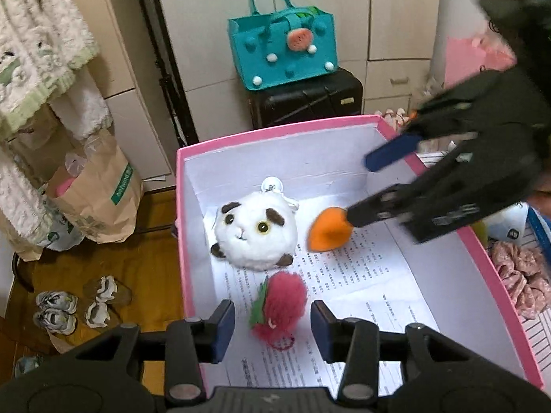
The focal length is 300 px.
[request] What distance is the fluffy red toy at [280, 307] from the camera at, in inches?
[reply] ~9 in
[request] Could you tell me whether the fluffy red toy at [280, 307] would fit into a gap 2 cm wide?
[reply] no
